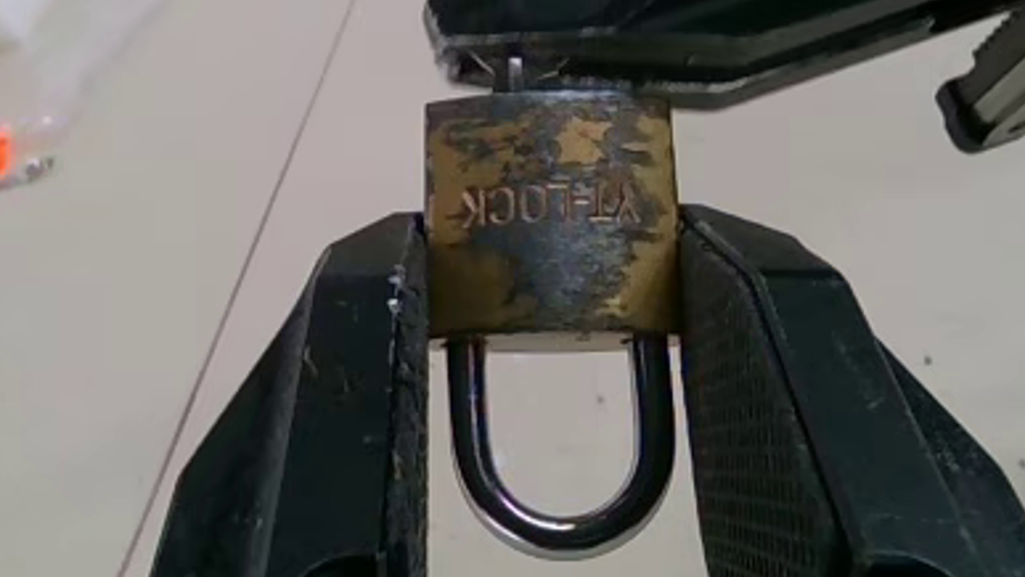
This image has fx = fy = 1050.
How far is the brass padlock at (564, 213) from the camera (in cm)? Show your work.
Real span: about 2.2 cm
Endpoints: (427, 213), (676, 213)
Span in the image = 676 - 427 = 249 px
Distance = focal length * real span / span in the image = 1050 * 2.2 / 249 = 9.3 cm
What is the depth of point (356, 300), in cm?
8.0
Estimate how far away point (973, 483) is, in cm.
6.3
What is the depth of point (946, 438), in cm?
6.6
